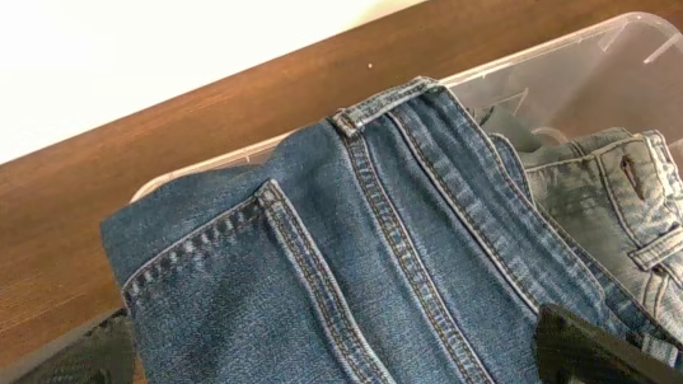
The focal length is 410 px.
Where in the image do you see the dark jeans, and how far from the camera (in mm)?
[349,272], 211 mm

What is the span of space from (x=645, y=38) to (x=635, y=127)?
0.250ft

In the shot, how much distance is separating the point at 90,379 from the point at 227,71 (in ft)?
1.249

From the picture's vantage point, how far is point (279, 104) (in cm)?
41.4

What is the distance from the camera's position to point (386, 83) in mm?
431

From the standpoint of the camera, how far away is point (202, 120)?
40.2cm

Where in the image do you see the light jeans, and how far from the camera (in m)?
(641,209), 0.272 m

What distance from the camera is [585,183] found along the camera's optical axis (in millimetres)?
270

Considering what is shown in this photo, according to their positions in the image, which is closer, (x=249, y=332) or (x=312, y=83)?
(x=249, y=332)

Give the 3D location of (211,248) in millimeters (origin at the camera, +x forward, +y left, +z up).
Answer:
(195, 61, -27)

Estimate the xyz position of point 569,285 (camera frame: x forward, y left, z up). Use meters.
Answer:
(0.209, -0.115, -0.047)

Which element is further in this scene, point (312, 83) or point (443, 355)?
point (312, 83)

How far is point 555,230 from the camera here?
0.714ft

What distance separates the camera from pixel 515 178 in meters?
0.231

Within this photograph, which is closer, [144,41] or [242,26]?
[144,41]

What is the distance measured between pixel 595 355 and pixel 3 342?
1.314 ft

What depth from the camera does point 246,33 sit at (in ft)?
1.276

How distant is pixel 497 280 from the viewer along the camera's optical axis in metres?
0.209

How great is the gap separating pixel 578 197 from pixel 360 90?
0.762ft
